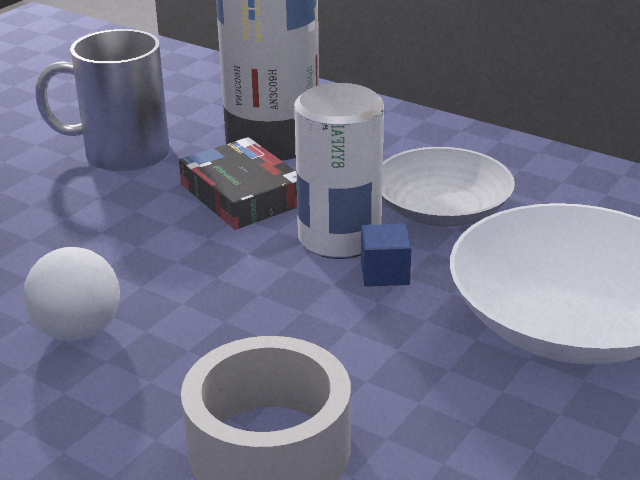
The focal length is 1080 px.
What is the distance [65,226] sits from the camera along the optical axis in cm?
88.2

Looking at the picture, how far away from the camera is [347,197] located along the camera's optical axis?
2.632 feet

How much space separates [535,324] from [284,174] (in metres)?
0.26

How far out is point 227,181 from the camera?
34.95 inches

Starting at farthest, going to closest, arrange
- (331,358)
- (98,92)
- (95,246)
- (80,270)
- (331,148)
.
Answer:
(98,92) > (95,246) > (331,148) > (80,270) > (331,358)

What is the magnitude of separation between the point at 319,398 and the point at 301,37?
37.1cm

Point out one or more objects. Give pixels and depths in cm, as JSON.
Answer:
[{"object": "can", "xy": [338, 167], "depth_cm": 78.8}, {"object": "mug", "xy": [114, 99], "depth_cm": 92.2}]

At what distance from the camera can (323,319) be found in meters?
0.77

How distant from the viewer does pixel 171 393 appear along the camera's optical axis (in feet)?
2.31

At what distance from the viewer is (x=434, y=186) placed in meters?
0.92

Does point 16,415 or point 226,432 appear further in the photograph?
point 16,415

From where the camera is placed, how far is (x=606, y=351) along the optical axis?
0.67 m

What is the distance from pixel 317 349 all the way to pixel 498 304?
168 mm

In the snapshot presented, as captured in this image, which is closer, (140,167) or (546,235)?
(546,235)

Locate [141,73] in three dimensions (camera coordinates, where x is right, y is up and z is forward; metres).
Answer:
(-0.152, 0.142, 0.920)

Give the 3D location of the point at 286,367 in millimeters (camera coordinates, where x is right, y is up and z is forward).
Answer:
(-21, -79, 673)

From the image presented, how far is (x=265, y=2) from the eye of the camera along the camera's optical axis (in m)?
0.89

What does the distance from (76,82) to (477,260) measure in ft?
1.28
